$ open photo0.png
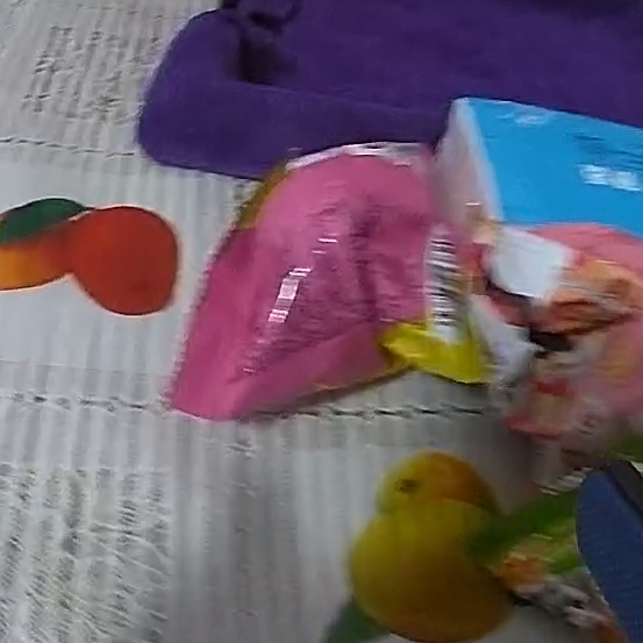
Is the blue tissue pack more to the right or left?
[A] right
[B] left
[A]
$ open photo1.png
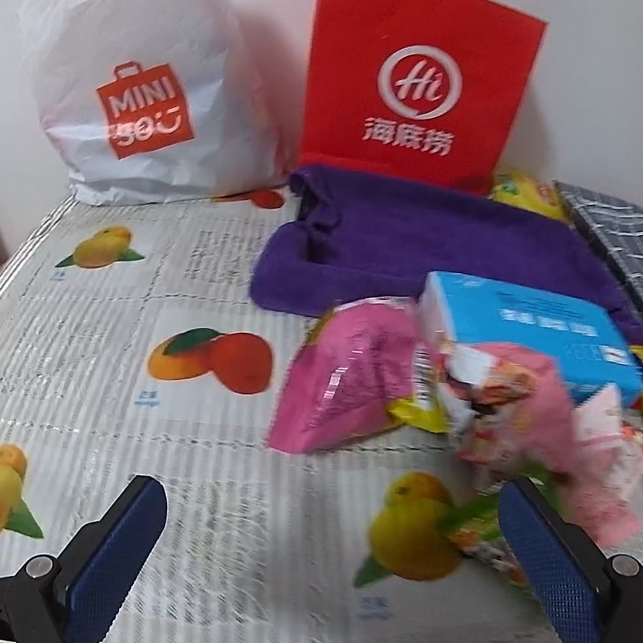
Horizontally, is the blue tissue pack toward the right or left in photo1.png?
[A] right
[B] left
[A]
